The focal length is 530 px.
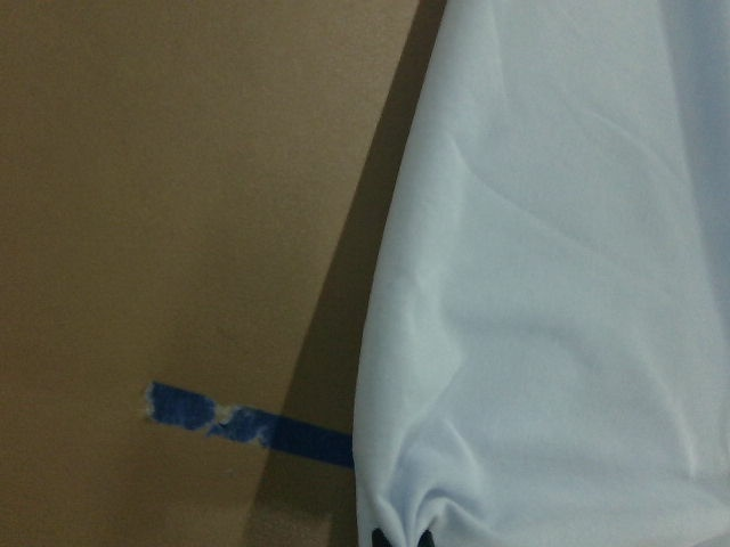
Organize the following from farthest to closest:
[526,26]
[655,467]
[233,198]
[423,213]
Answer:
1. [655,467]
2. [526,26]
3. [423,213]
4. [233,198]

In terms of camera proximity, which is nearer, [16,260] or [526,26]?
[16,260]

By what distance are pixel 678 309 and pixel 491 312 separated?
0.405ft

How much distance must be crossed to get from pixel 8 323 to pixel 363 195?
0.105m

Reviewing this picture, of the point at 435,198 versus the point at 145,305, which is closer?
the point at 145,305

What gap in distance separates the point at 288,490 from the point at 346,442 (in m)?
0.023

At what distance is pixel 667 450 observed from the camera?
9.99 inches

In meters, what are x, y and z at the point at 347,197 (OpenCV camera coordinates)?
(-0.006, -0.026, 0.173)

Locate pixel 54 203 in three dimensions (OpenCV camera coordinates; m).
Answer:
(-0.078, -0.018, 0.133)

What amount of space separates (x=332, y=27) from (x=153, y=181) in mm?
76

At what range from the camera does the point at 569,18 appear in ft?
0.723

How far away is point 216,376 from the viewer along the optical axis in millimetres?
153

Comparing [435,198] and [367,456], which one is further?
[435,198]

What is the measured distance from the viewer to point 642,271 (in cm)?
24.6

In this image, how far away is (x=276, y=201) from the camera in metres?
0.161

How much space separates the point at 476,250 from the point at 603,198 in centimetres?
7.7

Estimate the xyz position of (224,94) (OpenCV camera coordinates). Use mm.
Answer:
(-41, -53, 153)

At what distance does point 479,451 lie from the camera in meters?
0.191

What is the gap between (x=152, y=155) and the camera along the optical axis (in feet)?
0.472

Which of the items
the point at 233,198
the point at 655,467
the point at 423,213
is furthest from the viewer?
the point at 655,467

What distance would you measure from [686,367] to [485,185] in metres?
0.155

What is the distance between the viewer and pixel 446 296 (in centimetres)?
18.8

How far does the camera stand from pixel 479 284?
0.197 metres
